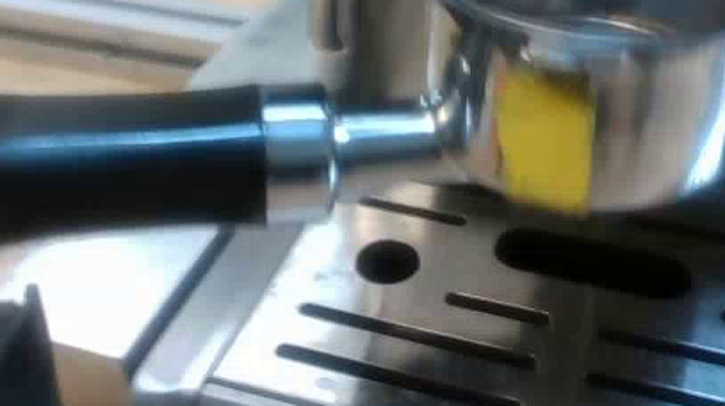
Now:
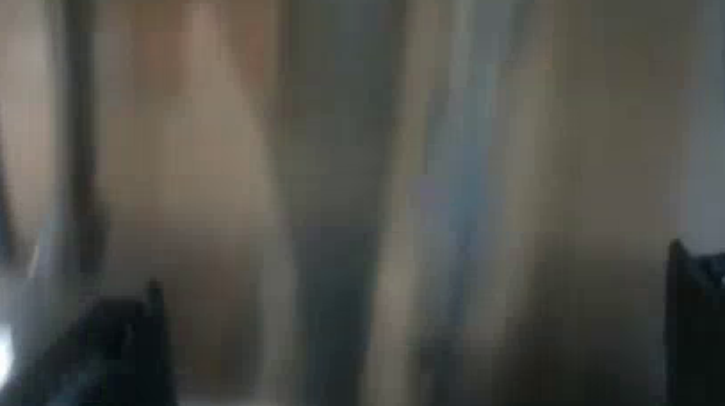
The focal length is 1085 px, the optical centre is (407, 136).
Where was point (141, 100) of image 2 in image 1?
out of view
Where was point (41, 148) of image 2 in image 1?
out of view
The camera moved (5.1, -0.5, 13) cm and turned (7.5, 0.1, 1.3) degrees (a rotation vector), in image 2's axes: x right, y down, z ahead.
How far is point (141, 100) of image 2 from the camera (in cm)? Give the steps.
In image 1: out of view, so can't triangulate
Depth ~ 19.3 cm
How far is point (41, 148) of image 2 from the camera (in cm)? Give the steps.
In image 1: out of view, so can't triangulate
Depth ~ 20.2 cm
